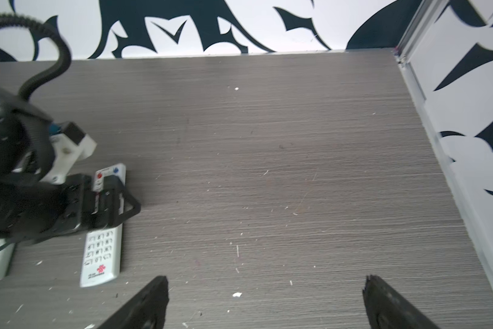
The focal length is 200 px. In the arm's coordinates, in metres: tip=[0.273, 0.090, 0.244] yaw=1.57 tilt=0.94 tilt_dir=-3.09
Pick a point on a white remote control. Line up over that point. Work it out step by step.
White remote control: at (100, 261)
Where the gripper would land: (277, 281)
Gap right in the image ≈ -0.263 m
Gap up in the image ≈ 0.027 m
Image right, in the arm's axes = (cos(yaw), sin(yaw)) = (cos(1.57), sin(1.57)) = (0.001, 1.000)
Image up, in the arm's axes = (-sin(yaw), cos(yaw)) = (-1.000, 0.001)
Move = gap right × image right + gap up × image up = -0.263 × (0.001, 1.000) + 0.027 × (-1.000, 0.001) = (-0.027, -0.263) m
Goal = tip + move = (0.273, 0.090) + (-0.027, -0.263) = (0.246, -0.173) m
Distance to move = √((-0.027)² + (-0.263)²) = 0.264 m
Lined up before moving (within 0.02 m)? 0.264 ≥ 0.02, so no
